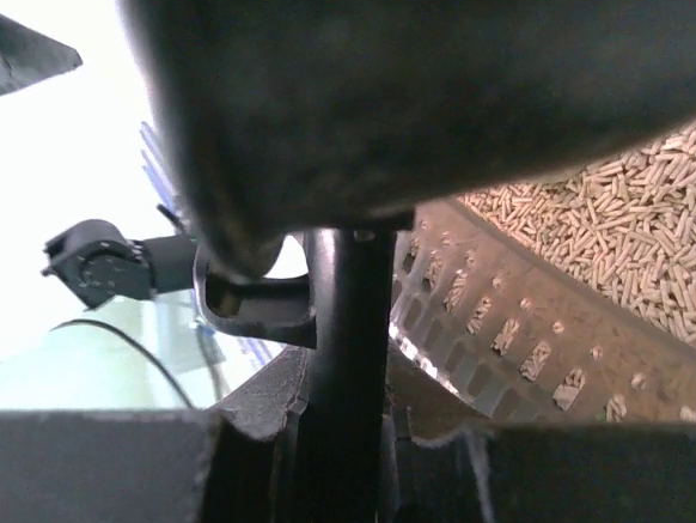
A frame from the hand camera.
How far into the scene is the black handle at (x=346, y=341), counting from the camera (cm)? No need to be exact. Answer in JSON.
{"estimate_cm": 8}
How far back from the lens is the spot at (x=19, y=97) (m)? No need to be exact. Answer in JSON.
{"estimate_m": 0.62}
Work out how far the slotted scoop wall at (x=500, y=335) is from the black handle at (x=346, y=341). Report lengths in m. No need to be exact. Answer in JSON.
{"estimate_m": 0.06}
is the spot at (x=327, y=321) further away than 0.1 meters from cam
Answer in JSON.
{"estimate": false}
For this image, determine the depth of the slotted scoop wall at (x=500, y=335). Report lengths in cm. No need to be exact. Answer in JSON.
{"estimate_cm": 12}
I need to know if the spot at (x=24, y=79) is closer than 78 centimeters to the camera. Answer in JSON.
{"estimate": true}
